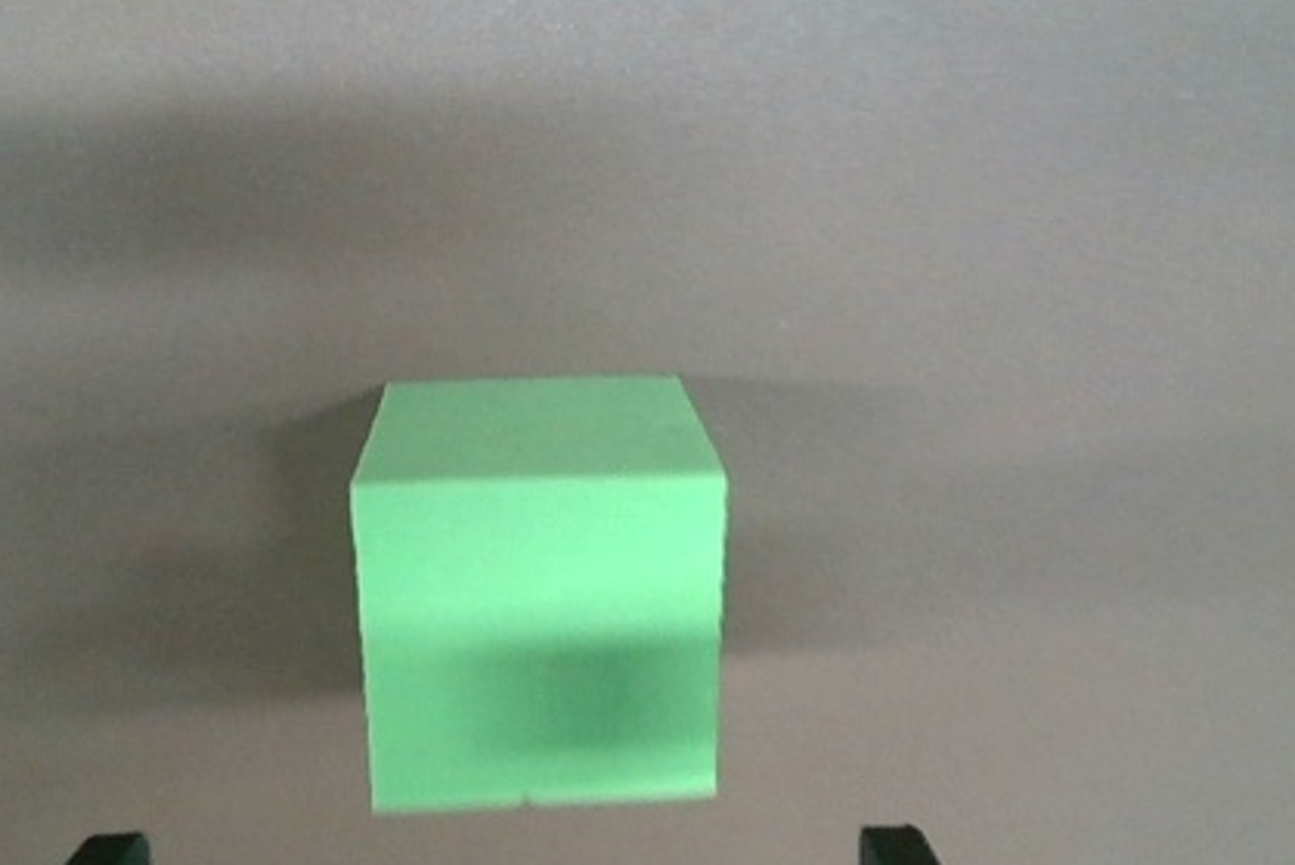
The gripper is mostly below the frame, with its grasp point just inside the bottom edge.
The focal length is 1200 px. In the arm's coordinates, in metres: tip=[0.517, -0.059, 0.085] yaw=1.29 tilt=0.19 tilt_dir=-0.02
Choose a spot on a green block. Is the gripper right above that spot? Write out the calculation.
Green block: pixel (537, 593)
Where the gripper would land: (511, 731)
Gap right in the picture ≈ 0.004 m
Gap up in the picture ≈ 0.024 m
Picture right, in the arm's axes = (cos(yaw), sin(yaw)) = (cos(1.29), sin(1.29)) = (0.277, 0.961)
Picture up, in the arm's axes = (-sin(yaw), cos(yaw)) = (-0.961, 0.277)
Move = gap right × picture right + gap up × picture up = 0.004 × (0.277, 0.961) + 0.024 × (-0.961, 0.277) = (-0.022, 0.010) m
Goal = tip + move = (0.517, -0.059) + (-0.022, 0.010) = (0.495, -0.049) m
Length of the move = √((-0.022)² + 0.010²) = 0.024 m
Lined up (within 0.02 m)? 0.024 ≥ 0.02, so no
